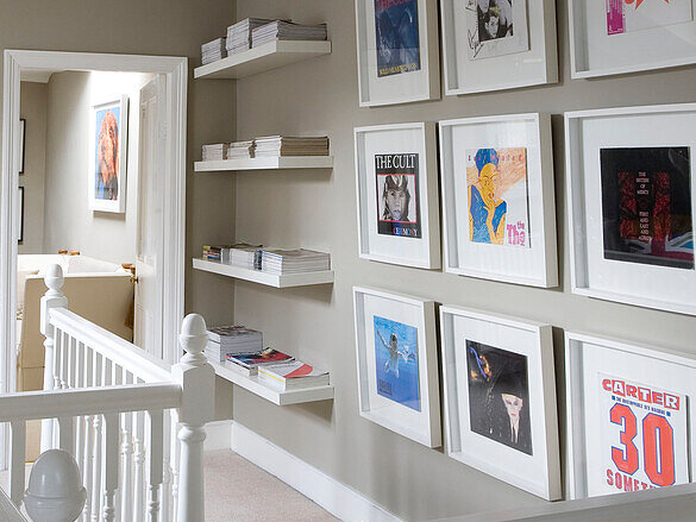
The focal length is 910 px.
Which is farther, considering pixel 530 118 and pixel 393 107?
pixel 393 107

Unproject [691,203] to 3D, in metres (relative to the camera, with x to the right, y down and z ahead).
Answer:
(0.84, -0.15, 2.37)

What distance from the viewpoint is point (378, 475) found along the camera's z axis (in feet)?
12.4

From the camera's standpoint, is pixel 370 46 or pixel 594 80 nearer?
pixel 594 80

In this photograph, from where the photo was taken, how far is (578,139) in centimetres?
269

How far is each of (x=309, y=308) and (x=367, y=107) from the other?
3.37ft

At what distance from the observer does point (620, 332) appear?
104 inches

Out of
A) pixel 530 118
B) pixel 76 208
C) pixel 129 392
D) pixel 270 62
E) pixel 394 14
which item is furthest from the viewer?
pixel 76 208

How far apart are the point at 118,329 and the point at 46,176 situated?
3.45 metres

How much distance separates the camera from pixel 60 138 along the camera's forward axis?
814cm

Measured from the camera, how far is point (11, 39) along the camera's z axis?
4.38 m

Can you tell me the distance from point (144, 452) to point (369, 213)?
4.93 feet

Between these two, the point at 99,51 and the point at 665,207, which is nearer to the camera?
the point at 665,207

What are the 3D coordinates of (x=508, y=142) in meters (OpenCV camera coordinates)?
(0.50, -0.38, 2.92)

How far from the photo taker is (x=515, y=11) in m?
2.86

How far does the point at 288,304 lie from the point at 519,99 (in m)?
1.85

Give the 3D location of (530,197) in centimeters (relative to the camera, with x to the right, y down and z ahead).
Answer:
(55, -20, 285)

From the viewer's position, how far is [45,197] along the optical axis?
8655mm

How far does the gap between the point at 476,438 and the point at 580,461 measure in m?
0.48

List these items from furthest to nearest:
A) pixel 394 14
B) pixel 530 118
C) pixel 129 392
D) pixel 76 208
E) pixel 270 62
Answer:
pixel 76 208, pixel 270 62, pixel 394 14, pixel 530 118, pixel 129 392

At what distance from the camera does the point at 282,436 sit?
4.55 metres

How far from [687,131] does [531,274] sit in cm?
69

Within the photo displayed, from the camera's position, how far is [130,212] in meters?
6.22
